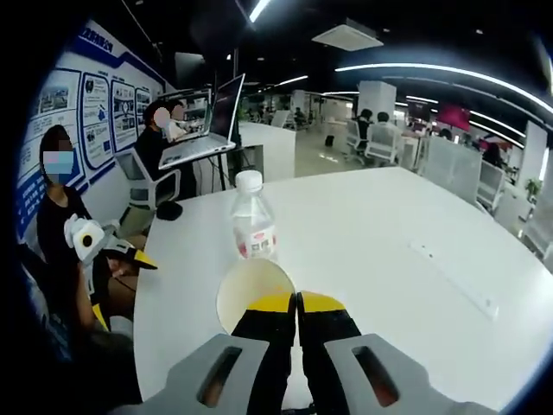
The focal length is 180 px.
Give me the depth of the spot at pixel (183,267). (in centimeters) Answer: 29.6 cm
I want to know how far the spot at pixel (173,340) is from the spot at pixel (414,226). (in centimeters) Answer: 58.5 cm
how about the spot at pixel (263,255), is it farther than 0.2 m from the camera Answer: yes
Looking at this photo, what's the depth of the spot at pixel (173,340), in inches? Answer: 6.7 in
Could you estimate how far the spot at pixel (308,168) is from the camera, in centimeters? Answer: 313.7 cm
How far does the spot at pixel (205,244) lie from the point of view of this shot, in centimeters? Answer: 35.8 cm
